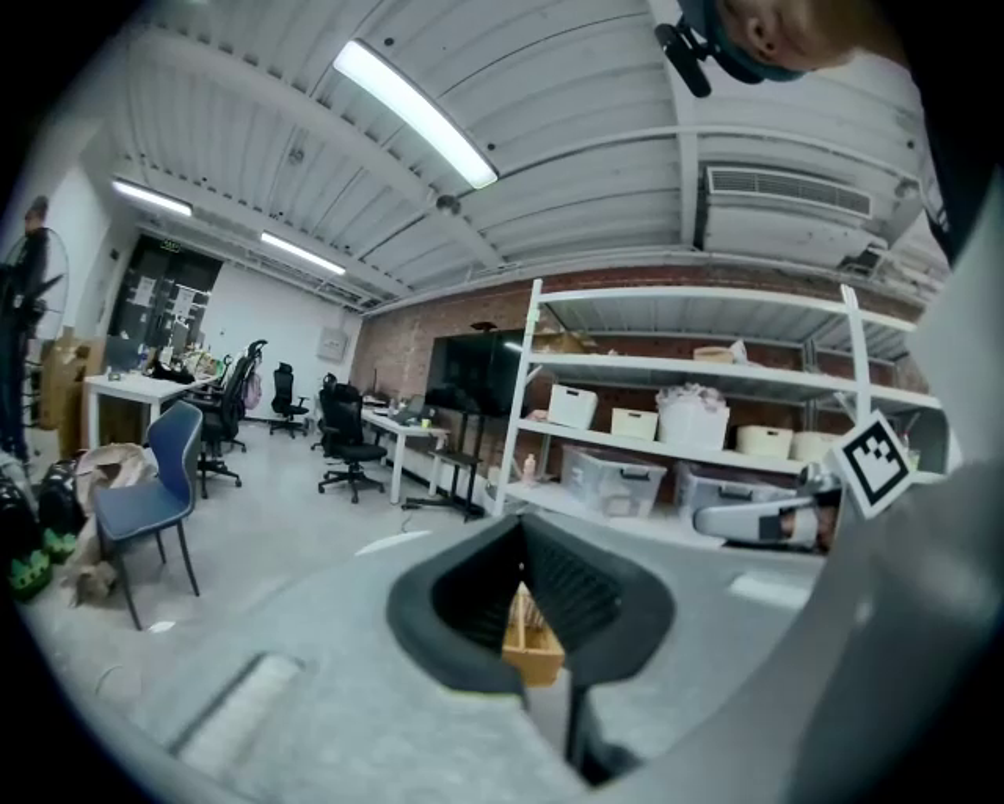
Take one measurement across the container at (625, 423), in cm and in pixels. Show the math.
Physical span ≈ 23.1 cm
Edges: (612, 421), (656, 426)
Span in the image = √((656 − 612)² + (426 − 421)²) = 44 px
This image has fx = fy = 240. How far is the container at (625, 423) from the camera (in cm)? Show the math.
Distance = focal length × physical span / span in the image = 240 × 23.1 / 44 = 126.0 cm
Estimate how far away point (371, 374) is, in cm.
363.7
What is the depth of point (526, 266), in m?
2.193
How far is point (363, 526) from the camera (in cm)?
142.3
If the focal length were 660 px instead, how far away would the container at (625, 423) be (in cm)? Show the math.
Distance = focal length × physical span / span in the image = 660 × 23.1 / 44 = 346.5 cm
